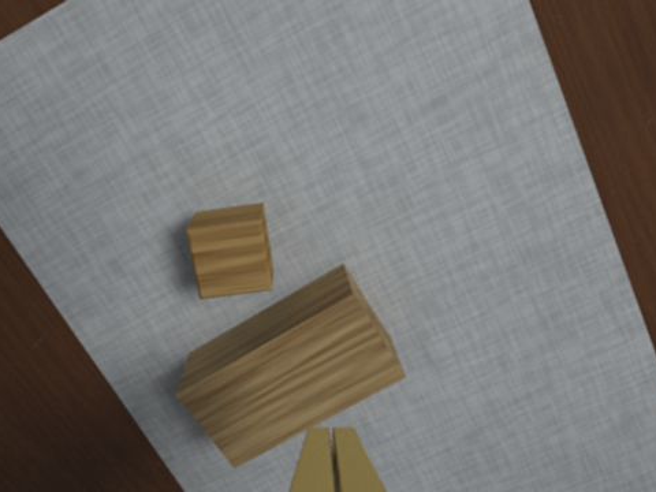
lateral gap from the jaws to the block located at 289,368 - left: 1.1 cm
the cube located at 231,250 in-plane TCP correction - left: 3.3 cm; up: 2.6 cm
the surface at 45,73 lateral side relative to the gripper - left
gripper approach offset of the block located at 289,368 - 7.5 cm
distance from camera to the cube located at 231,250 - 22.1 cm
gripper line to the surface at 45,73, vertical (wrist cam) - up: 8.9 cm
